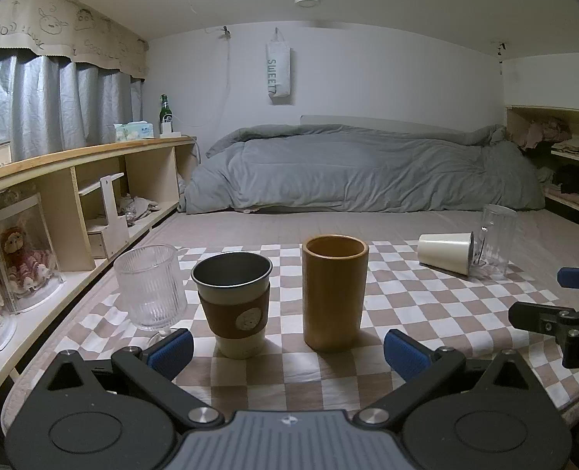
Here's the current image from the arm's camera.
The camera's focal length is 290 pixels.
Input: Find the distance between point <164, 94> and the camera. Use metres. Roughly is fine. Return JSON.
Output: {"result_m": 1.4}
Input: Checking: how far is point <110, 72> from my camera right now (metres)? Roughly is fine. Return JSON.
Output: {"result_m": 1.0}
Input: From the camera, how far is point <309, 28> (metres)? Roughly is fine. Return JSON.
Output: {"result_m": 1.3}
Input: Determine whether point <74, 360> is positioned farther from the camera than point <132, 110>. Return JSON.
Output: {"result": false}
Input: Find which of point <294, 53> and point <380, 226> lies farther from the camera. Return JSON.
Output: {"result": "point <294, 53>"}
